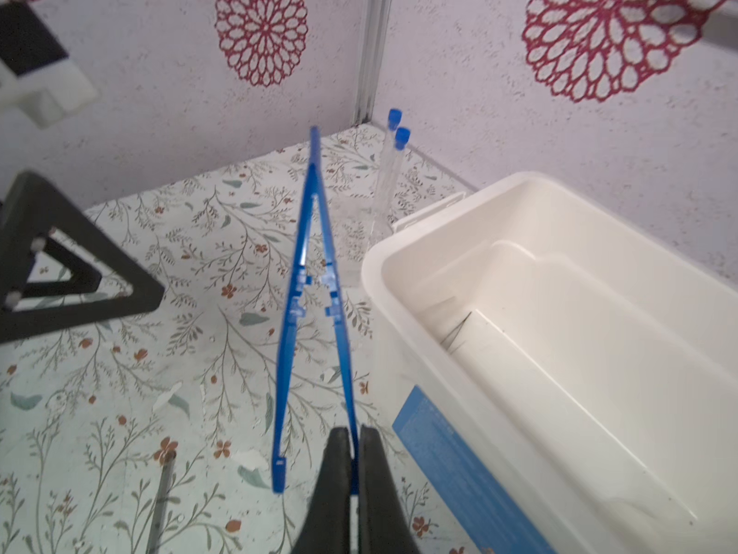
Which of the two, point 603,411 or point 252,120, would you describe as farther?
point 252,120

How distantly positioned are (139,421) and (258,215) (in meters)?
0.28

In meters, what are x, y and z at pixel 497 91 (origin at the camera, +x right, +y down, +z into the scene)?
(0.218, -0.297, 0.531)

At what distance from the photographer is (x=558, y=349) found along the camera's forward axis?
35.5 centimetres

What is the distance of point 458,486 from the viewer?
0.22 meters

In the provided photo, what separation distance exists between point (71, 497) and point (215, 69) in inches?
21.29

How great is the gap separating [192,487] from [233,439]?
42mm

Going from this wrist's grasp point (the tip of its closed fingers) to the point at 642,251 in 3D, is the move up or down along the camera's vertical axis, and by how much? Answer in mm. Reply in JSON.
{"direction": "up", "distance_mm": 68}

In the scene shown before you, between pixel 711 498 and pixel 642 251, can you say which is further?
pixel 711 498

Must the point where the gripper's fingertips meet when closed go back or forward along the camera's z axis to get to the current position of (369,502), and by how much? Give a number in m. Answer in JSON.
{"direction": "back", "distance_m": 0.030}

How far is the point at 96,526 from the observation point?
0.738 ft

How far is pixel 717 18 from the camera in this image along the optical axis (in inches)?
13.70

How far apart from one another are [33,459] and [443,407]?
12.87 inches

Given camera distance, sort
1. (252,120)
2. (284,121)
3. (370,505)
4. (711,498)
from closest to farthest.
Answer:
(370,505), (711,498), (252,120), (284,121)

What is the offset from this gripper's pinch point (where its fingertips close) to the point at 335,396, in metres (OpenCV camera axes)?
(-0.029, 0.064, 0.219)

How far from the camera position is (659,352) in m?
0.28

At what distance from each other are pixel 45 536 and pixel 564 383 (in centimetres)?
48.2

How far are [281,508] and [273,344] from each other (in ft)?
0.46

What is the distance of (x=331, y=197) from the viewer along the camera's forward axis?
1.674 feet

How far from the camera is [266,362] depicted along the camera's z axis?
0.32 m

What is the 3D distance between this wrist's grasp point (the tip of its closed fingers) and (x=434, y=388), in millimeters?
106

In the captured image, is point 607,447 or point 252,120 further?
point 252,120

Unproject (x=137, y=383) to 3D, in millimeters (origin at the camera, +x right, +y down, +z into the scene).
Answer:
(-223, 95, 288)

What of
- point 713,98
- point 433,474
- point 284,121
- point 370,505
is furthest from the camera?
point 284,121

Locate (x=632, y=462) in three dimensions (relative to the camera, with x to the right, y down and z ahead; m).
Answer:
(0.260, 0.171, 0.323)

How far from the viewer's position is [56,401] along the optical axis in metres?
0.27

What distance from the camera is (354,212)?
0.50 meters
